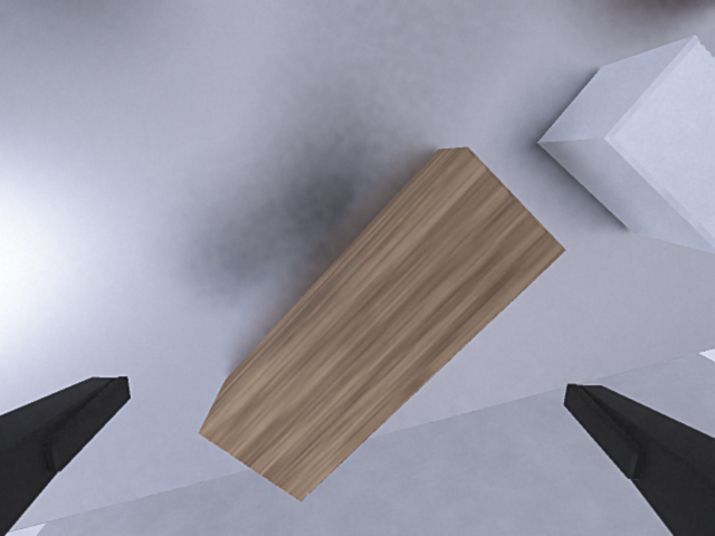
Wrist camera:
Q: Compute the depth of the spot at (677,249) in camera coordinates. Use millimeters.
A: ~128 millimeters.
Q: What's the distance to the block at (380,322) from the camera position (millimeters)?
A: ~99 millimeters.
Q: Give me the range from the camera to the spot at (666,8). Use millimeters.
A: ~109 millimeters.
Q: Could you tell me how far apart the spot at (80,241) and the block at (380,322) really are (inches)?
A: ~3.7 inches.
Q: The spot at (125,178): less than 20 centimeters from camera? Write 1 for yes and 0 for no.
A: 1
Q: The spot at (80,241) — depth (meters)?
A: ~0.118 meters.
